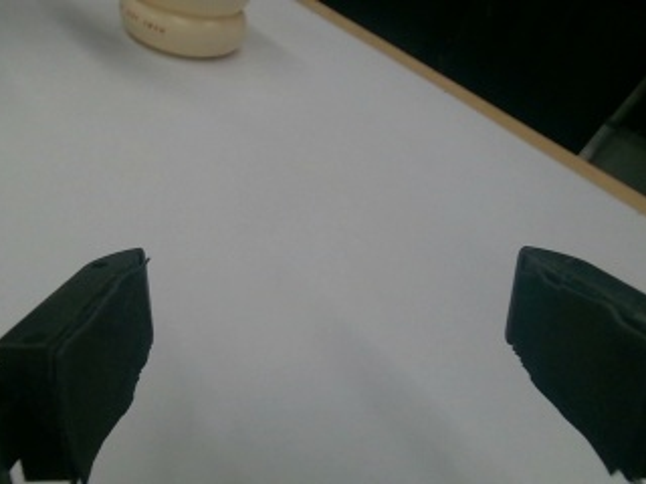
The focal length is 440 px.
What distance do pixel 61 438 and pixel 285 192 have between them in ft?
0.666

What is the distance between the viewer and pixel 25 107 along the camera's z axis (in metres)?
0.239

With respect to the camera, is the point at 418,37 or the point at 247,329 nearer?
the point at 247,329

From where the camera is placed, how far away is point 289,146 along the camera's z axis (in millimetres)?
293

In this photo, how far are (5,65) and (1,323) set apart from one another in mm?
202

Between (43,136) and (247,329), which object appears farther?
(43,136)

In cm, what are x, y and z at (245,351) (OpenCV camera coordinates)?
(-3.1, 4.4, 17.3)

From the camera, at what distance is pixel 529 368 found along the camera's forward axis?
0.299 feet

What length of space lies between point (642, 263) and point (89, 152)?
0.359 m

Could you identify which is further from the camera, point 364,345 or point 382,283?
point 382,283

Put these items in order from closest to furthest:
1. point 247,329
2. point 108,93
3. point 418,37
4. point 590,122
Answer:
point 247,329 → point 108,93 → point 590,122 → point 418,37

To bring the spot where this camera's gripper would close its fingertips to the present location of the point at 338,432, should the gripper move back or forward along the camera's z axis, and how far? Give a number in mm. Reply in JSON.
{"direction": "forward", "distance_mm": 49}

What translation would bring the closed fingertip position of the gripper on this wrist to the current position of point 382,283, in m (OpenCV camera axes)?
(0.029, 0.014, 0.112)

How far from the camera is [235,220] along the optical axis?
0.739 ft

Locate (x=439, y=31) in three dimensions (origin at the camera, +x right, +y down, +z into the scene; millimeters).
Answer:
(409, -751, 1589)

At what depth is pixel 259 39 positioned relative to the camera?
41.6 centimetres

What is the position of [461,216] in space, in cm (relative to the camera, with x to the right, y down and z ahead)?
(8.9, -1.6, 29.1)

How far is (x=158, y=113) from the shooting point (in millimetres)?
275

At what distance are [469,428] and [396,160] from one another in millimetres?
195

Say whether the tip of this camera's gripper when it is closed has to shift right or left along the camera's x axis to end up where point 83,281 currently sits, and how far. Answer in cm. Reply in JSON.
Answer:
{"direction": "left", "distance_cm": 4.4}

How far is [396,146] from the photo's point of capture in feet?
1.104

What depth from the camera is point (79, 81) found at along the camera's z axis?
275 mm

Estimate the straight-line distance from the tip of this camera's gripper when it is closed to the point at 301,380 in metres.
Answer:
0.077

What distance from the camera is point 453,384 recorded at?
19.3 cm

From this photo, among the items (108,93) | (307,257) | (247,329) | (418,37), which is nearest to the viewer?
(247,329)

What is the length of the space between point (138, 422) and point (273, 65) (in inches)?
12.69

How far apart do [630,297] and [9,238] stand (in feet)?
0.686
